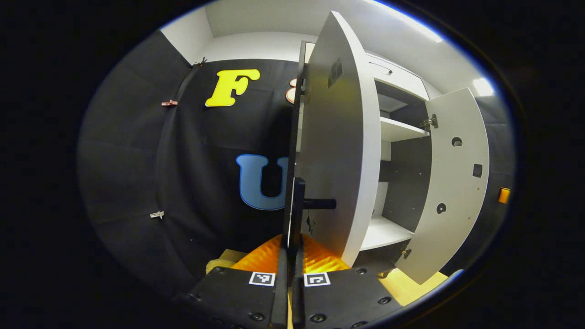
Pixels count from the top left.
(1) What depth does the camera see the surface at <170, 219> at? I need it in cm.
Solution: 50.2
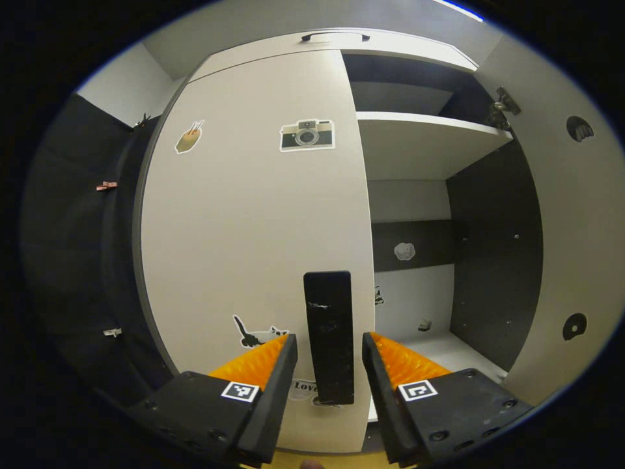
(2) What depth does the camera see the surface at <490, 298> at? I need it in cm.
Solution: 25.8
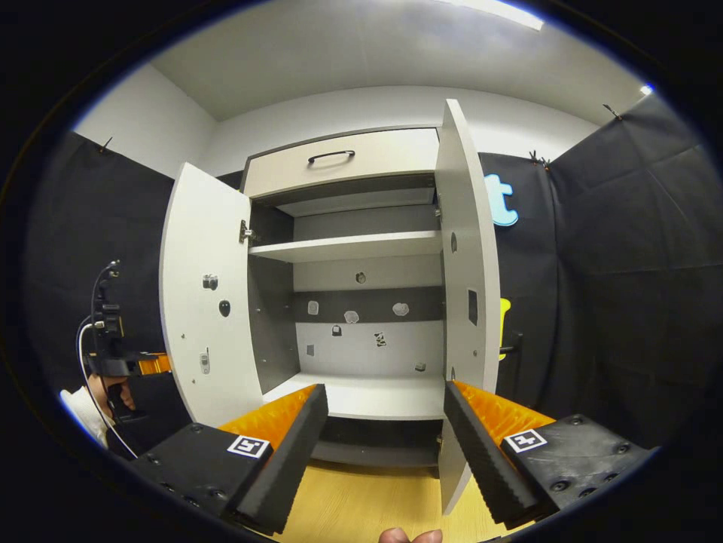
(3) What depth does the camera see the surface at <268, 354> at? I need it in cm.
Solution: 64.2
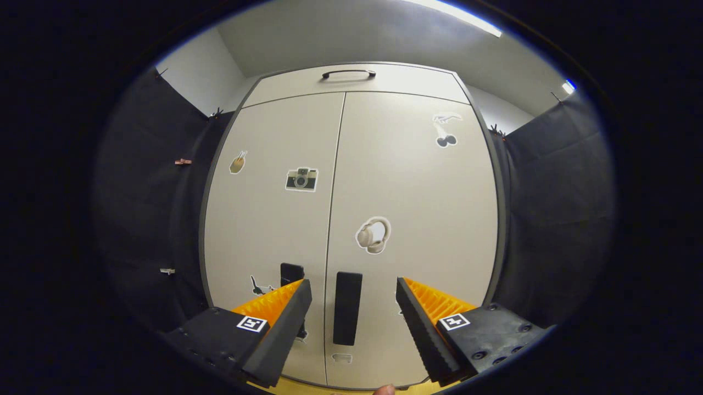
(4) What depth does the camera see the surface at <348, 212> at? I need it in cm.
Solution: 23.2
